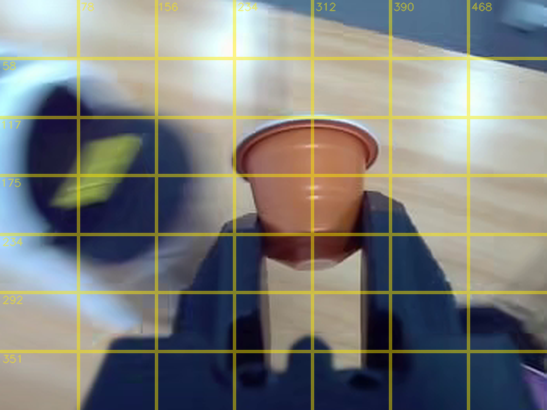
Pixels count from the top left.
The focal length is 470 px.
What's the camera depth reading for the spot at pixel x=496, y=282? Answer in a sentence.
The spot at pixel x=496, y=282 sits 398 millimetres from the camera.
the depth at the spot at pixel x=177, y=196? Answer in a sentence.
Relative to the camera, the spot at pixel x=177, y=196 sits at a depth of 255 millimetres.
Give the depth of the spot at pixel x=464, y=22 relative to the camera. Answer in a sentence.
The estimated depth of the spot at pixel x=464, y=22 from the camera is 1625 millimetres.
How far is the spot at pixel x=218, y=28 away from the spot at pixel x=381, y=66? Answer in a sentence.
As the crow flies, the spot at pixel x=218, y=28 to the spot at pixel x=381, y=66 is 195 millimetres.
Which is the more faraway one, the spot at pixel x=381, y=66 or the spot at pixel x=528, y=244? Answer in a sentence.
Out of the spot at pixel x=381, y=66 and the spot at pixel x=528, y=244, the one further from the camera is the spot at pixel x=381, y=66.
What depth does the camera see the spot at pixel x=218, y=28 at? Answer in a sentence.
The spot at pixel x=218, y=28 has a depth from the camera of 563 millimetres.
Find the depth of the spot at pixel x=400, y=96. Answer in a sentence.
The distance between the camera and the spot at pixel x=400, y=96 comes out to 505 millimetres.
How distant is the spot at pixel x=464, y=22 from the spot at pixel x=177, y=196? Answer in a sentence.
Going straight from the spot at pixel x=177, y=196 to the spot at pixel x=464, y=22 covers 1674 millimetres.
